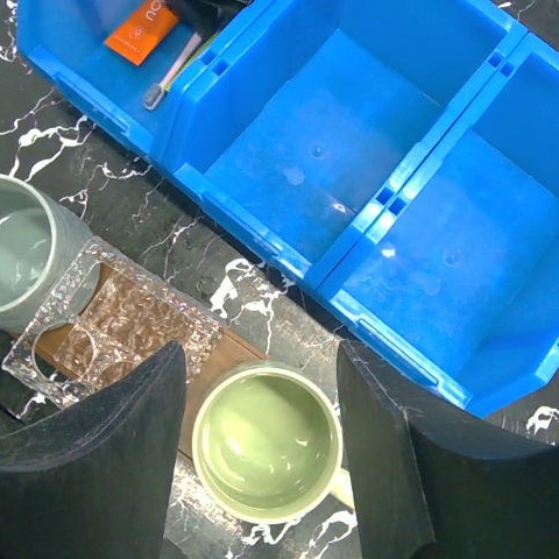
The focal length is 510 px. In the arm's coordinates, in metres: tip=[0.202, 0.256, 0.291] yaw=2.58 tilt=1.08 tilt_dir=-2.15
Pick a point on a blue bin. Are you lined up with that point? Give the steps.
Blue bin: at (468, 285)
Going straight down, the gripper lands at: (241, 367)
Error right in the picture ≈ 0.198 m
Error up in the picture ≈ 0.074 m
Picture right, in the arm's axes = (cos(yaw), sin(yaw)) = (cos(2.58), sin(2.58)) = (-0.846, 0.533)
Picture up, in the arm's axes = (-sin(yaw), cos(yaw)) = (-0.533, -0.846)
Move = error right × picture right + error up × picture up = 0.198 × (-0.846, 0.533) + 0.074 × (-0.533, -0.846) = (-0.207, 0.043) m
New position = tip + move = (0.202, 0.256) + (-0.207, 0.043) = (-0.005, 0.299) m
Length of the move = √((-0.207)² + 0.043²) = 0.211 m
Lined up (within 0.02 m)? 0.211 ≥ 0.02, so no
